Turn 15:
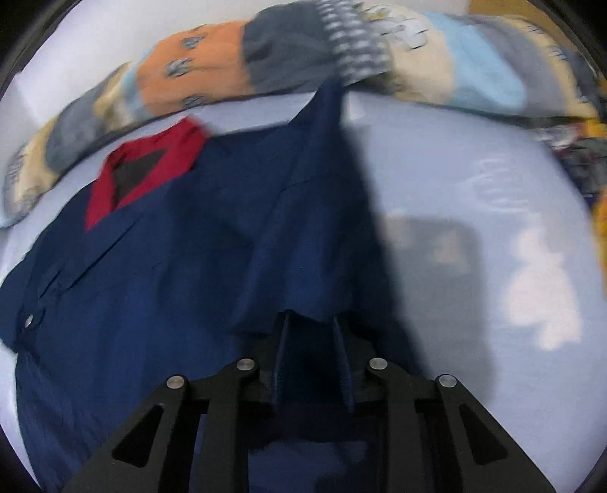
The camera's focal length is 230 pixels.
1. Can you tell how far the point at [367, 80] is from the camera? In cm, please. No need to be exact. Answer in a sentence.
In camera coordinates, the point at [367, 80] has a depth of 25 cm.
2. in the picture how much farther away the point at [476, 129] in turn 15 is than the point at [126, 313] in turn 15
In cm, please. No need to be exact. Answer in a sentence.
The additional distance from the camera to the point at [476, 129] in turn 15, beyond the point at [126, 313] in turn 15, is 9 cm.
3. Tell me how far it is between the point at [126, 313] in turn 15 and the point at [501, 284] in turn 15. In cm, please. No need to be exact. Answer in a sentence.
The real-world distance between the point at [126, 313] in turn 15 and the point at [501, 284] in turn 15 is approximately 28 cm.
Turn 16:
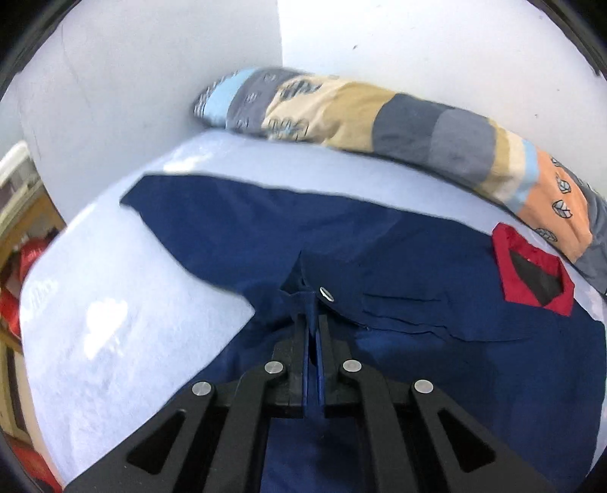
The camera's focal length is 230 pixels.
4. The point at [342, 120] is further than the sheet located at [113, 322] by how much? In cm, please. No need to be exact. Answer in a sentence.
The depth of the point at [342, 120] exceeds that of the sheet located at [113, 322] by 22 cm.
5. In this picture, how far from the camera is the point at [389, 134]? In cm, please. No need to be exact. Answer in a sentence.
The estimated depth of the point at [389, 134] from the camera is 39 cm.
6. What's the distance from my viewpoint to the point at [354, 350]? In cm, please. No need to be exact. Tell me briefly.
The depth of the point at [354, 350] is 19 cm.
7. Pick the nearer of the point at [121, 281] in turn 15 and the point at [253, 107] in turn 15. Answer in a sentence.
Between the point at [121, 281] in turn 15 and the point at [253, 107] in turn 15, the lens is nearest to the point at [121, 281] in turn 15.
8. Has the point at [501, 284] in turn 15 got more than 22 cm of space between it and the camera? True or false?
false
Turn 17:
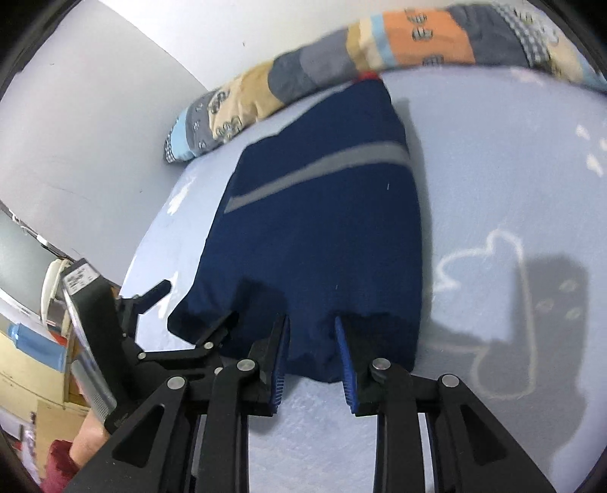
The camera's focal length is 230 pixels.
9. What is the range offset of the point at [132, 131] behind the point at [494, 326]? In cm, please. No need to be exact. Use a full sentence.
The distance from the camera to the point at [132, 131] minus the distance to the point at [494, 326] comes out to 53 cm.
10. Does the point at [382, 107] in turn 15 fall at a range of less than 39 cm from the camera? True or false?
true
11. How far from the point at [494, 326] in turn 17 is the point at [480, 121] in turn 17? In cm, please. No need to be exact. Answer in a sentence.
The estimated distance from the point at [494, 326] in turn 17 to the point at [480, 121] in turn 17 is 26 cm.
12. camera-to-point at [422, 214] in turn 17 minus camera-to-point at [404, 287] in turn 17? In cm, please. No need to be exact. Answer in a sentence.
The range offset of the point at [422, 214] in turn 17 beyond the point at [404, 287] in turn 17 is 5 cm.
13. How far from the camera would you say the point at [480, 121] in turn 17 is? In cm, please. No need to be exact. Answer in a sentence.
The point at [480, 121] in turn 17 appears at a camera distance of 20 cm.
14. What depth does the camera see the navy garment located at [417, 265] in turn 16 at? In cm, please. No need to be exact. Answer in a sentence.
The camera's distance to the navy garment located at [417, 265] in turn 16 comes out to 26 cm.
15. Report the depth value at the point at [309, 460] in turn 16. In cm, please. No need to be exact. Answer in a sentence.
The point at [309, 460] in turn 16 sits 13 cm from the camera.
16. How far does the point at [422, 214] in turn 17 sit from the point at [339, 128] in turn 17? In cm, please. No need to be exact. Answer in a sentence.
The point at [422, 214] in turn 17 lies at a distance from the point at [339, 128] in turn 17 of about 13 cm.
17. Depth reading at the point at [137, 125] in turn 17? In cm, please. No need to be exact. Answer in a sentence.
From where the picture was taken, the point at [137, 125] in turn 17 is about 67 cm away.
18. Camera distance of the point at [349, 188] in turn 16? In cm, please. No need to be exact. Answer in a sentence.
The depth of the point at [349, 188] in turn 16 is 38 cm.
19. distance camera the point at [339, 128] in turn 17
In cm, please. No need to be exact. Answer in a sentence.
From where the picture was taken, the point at [339, 128] in turn 17 is about 23 cm away.
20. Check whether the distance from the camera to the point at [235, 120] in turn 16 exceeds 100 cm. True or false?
false
